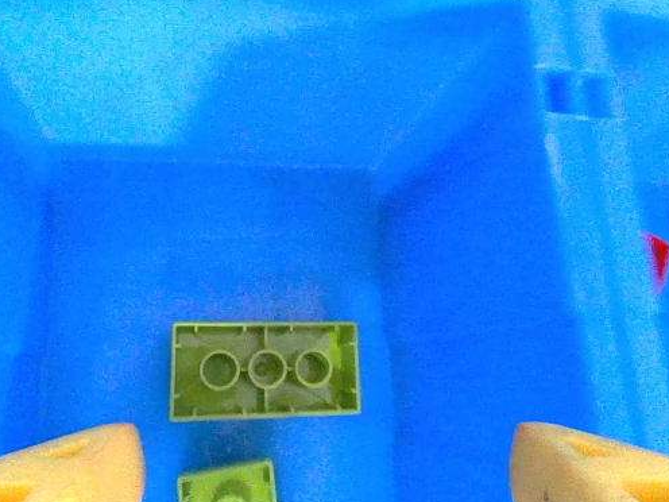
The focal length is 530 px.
- what depth is the point at 0,428 at
- 14.4cm
- What's the distance from my viewpoint to the point at 399,114?
- 18.2cm
- Is distance camera to the point at 447,112 smaller than 20cm? Answer yes or no.
- yes
- Straight-line distance, the point at 292,385 to the point at 666,74?
- 15.7cm
